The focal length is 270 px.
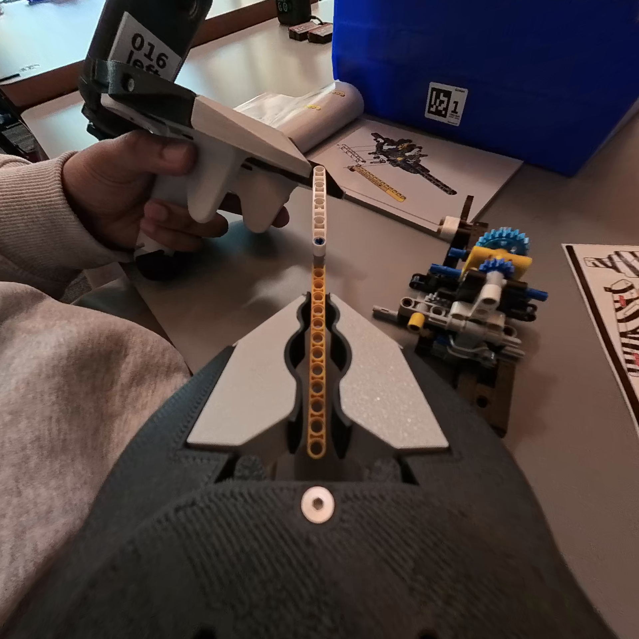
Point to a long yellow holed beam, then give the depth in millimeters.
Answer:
(317, 362), 118 millimeters

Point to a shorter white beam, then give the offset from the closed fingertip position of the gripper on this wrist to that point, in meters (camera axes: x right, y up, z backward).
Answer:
(319, 207), offset (0.000, 0.049, 0.000)

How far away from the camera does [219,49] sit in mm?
555

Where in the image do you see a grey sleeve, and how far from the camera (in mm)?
[68, 380], 121 mm

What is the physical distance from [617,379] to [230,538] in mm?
198

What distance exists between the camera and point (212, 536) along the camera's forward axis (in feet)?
0.150

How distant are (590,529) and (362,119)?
39.3 centimetres

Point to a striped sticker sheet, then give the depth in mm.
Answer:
(611, 310), 162 mm

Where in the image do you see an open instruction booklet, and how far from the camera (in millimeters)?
(414,173), 254 millimeters

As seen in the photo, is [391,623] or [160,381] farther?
[160,381]

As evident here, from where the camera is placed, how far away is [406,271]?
0.646 ft

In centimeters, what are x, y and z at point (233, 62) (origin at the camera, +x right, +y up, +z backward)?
(-16.2, 48.1, -50.1)

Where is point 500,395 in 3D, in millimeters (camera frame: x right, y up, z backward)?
(89, -37, -132)

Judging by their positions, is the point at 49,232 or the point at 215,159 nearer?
the point at 215,159

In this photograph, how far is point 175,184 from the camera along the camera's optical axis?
7.04 inches

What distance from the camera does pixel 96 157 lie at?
0.533 feet

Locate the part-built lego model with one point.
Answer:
(474, 305)

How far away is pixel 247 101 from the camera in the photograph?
0.397 metres

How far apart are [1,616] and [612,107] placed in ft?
1.273

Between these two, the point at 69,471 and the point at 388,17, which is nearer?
the point at 69,471

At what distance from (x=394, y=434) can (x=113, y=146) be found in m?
0.210

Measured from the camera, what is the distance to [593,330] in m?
0.157

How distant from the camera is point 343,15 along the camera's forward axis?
272 millimetres
